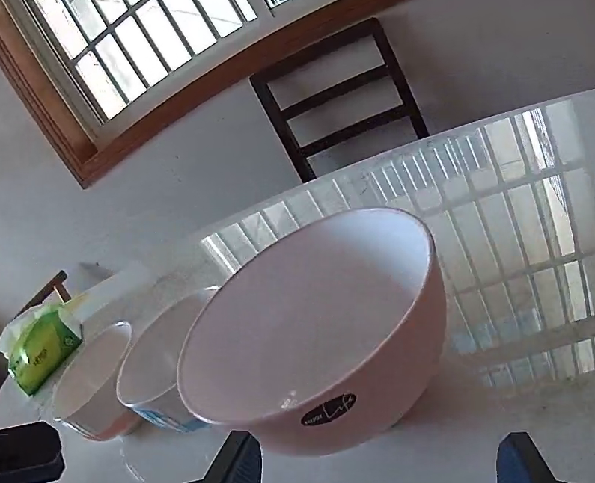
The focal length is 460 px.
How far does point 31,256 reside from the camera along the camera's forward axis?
1.639m

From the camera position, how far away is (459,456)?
19.3 centimetres

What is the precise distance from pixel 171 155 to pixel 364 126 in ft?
1.835

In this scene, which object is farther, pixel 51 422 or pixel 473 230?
pixel 51 422

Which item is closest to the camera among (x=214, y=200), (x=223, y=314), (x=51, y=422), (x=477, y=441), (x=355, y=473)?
(x=477, y=441)

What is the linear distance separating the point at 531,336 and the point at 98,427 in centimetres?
33.3

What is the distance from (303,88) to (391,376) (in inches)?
40.87

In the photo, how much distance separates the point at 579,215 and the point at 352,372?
0.228m

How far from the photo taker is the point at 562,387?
190mm

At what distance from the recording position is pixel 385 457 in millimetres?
217

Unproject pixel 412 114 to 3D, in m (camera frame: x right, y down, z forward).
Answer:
(0.261, -0.309, 1.046)

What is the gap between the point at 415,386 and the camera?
0.188 m

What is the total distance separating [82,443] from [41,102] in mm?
1248

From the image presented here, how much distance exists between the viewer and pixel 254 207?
26.10 inches

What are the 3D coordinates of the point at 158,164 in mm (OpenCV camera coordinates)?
(-414, -237, 1317)

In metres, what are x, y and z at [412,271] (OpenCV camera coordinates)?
(0.059, 0.015, 0.231)

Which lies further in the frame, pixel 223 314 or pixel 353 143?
pixel 353 143

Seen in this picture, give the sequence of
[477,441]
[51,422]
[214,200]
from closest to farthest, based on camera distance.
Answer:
[477,441]
[51,422]
[214,200]

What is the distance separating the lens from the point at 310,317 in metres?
0.281

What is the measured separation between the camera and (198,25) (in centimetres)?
128.3

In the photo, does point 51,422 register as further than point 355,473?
Yes

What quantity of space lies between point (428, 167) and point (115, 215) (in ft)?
4.020

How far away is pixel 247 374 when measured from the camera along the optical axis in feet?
0.849
